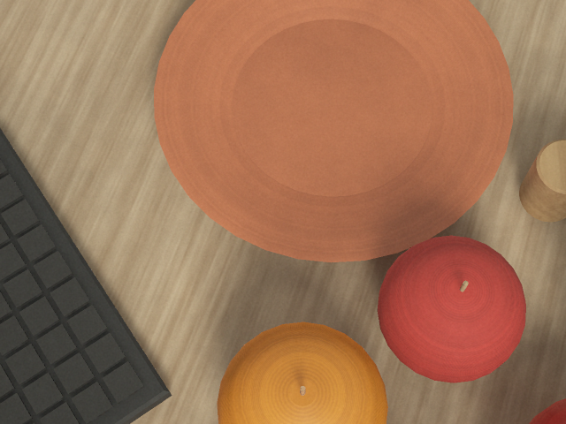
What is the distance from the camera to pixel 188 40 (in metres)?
0.562

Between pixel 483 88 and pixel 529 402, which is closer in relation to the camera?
pixel 529 402

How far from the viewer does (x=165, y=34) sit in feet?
1.914

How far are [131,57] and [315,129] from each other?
0.127 meters

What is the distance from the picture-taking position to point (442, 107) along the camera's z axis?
1.818ft

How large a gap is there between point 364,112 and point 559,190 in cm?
12.7

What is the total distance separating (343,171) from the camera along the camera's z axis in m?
0.542

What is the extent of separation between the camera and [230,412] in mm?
433

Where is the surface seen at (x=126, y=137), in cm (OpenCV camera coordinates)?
(-9.5, -4.5, 55.7)

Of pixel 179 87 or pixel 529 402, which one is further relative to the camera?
pixel 179 87

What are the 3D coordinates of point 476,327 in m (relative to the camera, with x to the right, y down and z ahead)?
(0.093, 0.056, 0.443)

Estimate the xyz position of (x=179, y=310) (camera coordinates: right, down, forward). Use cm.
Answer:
(-5.8, 5.5, 51.7)

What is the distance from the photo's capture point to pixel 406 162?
544mm

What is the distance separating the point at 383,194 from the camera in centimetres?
53.4

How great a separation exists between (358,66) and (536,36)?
11.5cm

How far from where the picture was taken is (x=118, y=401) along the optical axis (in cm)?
48.1

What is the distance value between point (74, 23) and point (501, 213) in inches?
11.51

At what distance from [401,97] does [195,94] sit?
12.5 cm

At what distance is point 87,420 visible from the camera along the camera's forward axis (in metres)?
0.478

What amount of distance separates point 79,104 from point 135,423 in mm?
199
